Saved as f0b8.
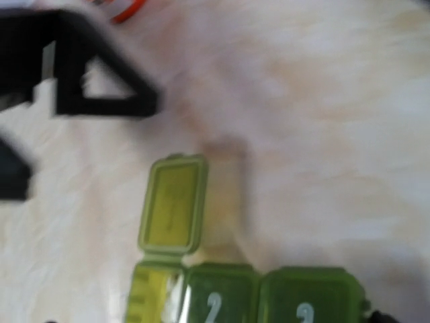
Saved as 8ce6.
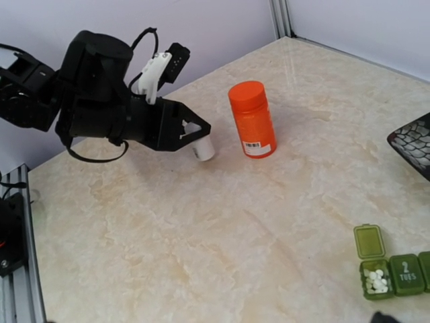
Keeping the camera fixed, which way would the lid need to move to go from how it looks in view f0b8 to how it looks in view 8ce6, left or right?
Right
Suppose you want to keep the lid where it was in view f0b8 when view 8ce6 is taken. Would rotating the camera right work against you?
No
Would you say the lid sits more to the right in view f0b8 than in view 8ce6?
No
